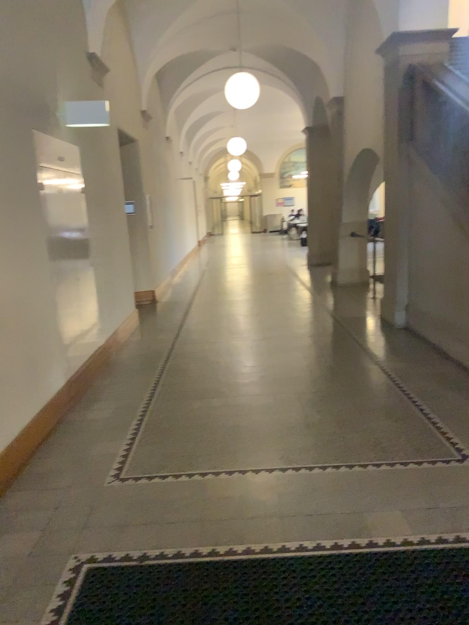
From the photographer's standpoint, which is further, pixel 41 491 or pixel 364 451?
pixel 364 451

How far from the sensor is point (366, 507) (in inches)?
104

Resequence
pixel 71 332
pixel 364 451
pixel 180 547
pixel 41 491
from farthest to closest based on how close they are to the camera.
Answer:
pixel 71 332 > pixel 364 451 > pixel 41 491 > pixel 180 547

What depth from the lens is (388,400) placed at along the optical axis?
3.99 m

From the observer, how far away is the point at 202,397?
4.27 m

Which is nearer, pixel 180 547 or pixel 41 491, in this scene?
pixel 180 547

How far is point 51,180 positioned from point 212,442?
241 centimetres

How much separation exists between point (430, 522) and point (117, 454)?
6.26 feet

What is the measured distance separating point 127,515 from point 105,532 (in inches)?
6.3

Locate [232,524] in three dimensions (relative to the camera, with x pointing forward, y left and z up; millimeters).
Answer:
(2553, 7, -1081)

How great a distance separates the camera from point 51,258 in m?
4.04

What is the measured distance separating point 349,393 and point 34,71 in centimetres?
349

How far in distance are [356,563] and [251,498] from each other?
2.29 feet

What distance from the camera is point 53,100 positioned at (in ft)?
14.3

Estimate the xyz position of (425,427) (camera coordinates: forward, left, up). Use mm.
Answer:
(3492, -1292, -820)

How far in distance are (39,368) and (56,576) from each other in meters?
1.70

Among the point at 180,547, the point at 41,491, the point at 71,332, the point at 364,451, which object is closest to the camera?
the point at 180,547

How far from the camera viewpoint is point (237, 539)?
8.00 feet

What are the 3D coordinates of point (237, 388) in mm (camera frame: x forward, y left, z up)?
(4438, -30, -708)

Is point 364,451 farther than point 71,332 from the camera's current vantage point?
No

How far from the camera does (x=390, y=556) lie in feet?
7.45

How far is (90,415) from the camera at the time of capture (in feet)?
13.2

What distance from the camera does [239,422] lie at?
3760mm
